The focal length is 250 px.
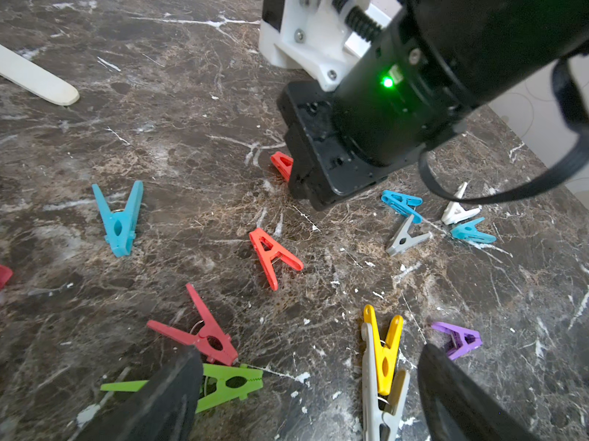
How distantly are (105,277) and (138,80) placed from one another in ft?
0.643

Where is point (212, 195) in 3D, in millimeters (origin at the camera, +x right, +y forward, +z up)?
(-70, 220, 21)

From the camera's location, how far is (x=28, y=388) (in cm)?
13.6

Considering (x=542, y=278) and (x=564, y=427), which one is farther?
(x=542, y=278)

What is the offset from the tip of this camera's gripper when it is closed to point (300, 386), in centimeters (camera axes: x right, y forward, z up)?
(-0.1, 7.1, -5.4)

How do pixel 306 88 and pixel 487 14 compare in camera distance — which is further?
pixel 306 88

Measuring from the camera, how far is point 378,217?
25.9 cm

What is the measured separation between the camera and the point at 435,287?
0.767 ft

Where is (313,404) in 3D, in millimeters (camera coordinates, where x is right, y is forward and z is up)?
(13, 163, -114)

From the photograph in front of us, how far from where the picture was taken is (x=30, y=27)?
0.844 feet

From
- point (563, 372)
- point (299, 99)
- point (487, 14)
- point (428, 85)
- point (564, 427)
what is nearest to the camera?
point (487, 14)

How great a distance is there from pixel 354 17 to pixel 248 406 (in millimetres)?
221

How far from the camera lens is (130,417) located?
0.217ft

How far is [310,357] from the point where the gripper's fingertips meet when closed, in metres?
0.092

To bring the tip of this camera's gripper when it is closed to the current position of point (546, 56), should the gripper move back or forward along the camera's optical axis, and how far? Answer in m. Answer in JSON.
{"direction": "back", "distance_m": 0.018}

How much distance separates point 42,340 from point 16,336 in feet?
0.042

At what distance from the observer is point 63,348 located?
147mm

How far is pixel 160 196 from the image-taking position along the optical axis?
207 mm

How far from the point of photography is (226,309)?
178 millimetres

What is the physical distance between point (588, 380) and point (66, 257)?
460 mm

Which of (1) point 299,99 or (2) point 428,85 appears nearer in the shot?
(2) point 428,85

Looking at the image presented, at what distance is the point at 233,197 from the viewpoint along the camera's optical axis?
0.224 m

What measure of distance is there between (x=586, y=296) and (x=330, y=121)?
0.399 meters

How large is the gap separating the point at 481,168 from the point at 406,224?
0.222 meters

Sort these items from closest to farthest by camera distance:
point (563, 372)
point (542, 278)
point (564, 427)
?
point (564, 427)
point (563, 372)
point (542, 278)

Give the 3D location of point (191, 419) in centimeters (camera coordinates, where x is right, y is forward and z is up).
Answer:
(-3.7, 9.1, -6.7)

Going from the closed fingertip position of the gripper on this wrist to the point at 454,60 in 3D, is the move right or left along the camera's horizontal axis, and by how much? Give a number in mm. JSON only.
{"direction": "right", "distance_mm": 55}
